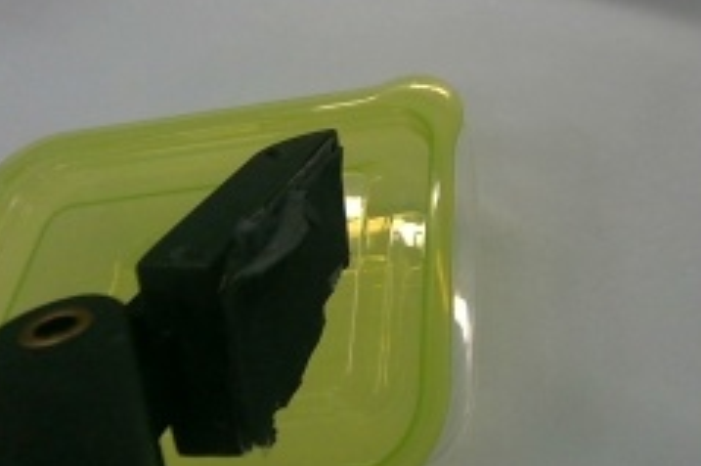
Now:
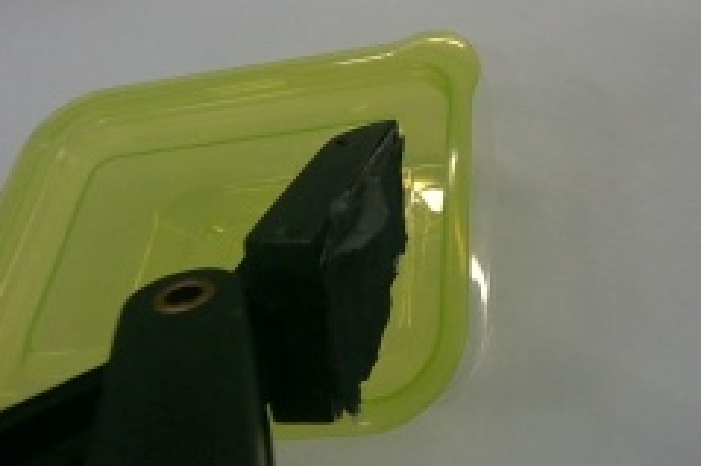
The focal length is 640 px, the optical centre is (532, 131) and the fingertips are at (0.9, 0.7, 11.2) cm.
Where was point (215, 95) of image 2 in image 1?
[186, 139]
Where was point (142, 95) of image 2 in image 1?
[105, 139]
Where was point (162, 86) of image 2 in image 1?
[128, 130]
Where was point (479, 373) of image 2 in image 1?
[465, 439]
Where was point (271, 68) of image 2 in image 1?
[245, 112]
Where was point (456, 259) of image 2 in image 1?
[438, 307]
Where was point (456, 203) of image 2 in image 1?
[437, 247]
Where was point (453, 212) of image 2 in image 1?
[434, 256]
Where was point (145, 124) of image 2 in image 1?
[108, 170]
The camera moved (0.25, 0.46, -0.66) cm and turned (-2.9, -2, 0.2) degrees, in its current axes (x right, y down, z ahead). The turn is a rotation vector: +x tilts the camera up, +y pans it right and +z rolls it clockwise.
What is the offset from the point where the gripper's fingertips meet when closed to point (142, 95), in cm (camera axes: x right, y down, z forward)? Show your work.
Match in image 1: (105, 139)
Lens distortion: small
Corrected for the turn = (105, 139) rotated by (2.9, 2, -0.2) degrees = (136, 108)
Shift in y = 108 - 95 = 13 px
Pixels from centre = 108 - 131 = -23 px
Depth = (focal length * move down - pixels from centre * move ahead) / shift = (640 * 0.46 - (-23) * (-0.66)) / 13 = (294.4 - 15.18) / 13 = 279.22 / 13 = 21.5 cm
Right of the camera = (x - centre x) * depth / focal length = (142 - 532) * 21.5 / 640 = -13.1 cm
Down from the camera = (y - centre y) * depth / focal length = (95 - 131) * 21.5 / 640 = -1.2 cm
From the fingertips = (right, down, depth) - fingertips = (-13.1, -1.2, 21.5) - (0.9, 0.7, 11.2) = (-14.0, -1.9, 10.3) cm
Between the fingers? no
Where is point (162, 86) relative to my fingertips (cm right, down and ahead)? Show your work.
Match in image 1: (128, 130)
Lens distortion: small, but the shift is too small to rely on once the turn is undone
Depth: about 20.9 cm
Right of the camera = (x - centre x) * depth / focal length = (162 - 532) * 20.9 / 640 = -12.1 cm
Down from the camera = (y - centre y) * depth / focal length = (86 - 131) * 20.9 / 640 = -1.5 cm
From the fingertips = (right, down, depth) - fingertips = (-12.1, -1.5, 20.9) - (0.9, 0.7, 11.2) = (-13.0, -2.2, 9.7) cm
Between the fingers? no
